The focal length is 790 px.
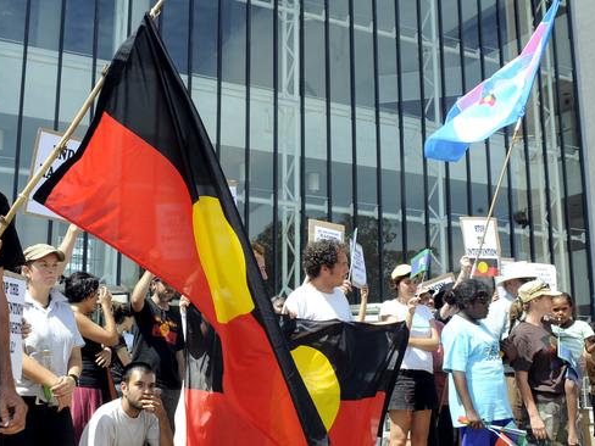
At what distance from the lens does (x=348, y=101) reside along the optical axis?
17.9 meters

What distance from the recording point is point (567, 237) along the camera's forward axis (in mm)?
20256

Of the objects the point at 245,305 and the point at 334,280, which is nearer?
the point at 245,305

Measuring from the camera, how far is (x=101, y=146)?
3295 millimetres

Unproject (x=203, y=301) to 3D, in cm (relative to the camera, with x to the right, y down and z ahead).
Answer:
(-39, 33, 326)

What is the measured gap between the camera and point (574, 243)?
66.9 ft

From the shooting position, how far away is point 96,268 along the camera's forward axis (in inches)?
559

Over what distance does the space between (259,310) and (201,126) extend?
83cm

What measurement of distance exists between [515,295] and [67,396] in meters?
4.91

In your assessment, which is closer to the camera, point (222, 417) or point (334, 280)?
point (222, 417)

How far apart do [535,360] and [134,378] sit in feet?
10.5

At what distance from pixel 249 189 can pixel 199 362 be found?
12.4 m

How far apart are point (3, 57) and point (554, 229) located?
1377cm

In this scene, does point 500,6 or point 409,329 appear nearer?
point 409,329

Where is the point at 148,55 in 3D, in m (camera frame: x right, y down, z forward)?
(-0.65, -0.73, 3.42)

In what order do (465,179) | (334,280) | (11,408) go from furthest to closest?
(465,179)
(334,280)
(11,408)

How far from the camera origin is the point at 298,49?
17.4m

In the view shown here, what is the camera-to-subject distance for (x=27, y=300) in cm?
472

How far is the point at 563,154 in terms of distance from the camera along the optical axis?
20585 millimetres

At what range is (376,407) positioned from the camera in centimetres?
521

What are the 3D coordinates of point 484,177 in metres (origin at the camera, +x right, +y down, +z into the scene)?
(4.56, -1.12, 19.46)

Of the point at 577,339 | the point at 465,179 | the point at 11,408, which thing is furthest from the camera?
the point at 465,179

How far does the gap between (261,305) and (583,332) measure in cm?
557
